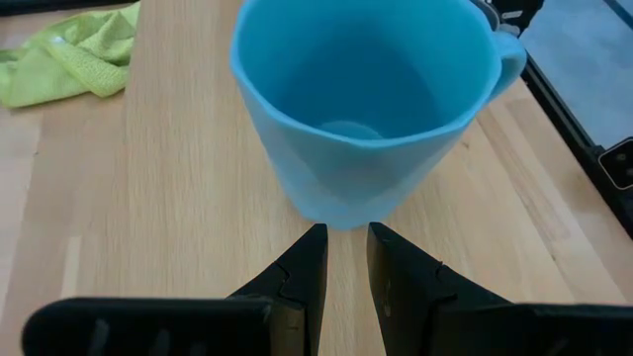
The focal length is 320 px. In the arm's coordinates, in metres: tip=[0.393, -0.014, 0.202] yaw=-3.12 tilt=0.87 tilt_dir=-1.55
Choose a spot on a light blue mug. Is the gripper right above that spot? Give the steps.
Light blue mug: at (361, 109)
Where the gripper would land: (339, 279)
Offset right in the picture ≈ 0.013 m
Offset up in the picture ≈ 0.085 m
Picture right, in the arm's axes = (cos(yaw), sin(yaw)) = (cos(-3.12), sin(-3.12)) = (-1.000, -0.022)
Picture up, in the arm's axes = (-sin(yaw), cos(yaw)) = (0.022, -1.000)
Move = offset right * picture right + offset up * picture up = 0.013 * (-1.000, -0.022) + 0.085 * (0.022, -1.000) = (-0.011, -0.085) m
Goal = tip + move = (0.393, -0.014) + (-0.011, -0.085) = (0.382, -0.099) m
Distance to move = sqrt((-0.011)^2 + (-0.085)^2) = 0.086 m
Lined up (within 0.02 m)? 0.086 >= 0.02, so no
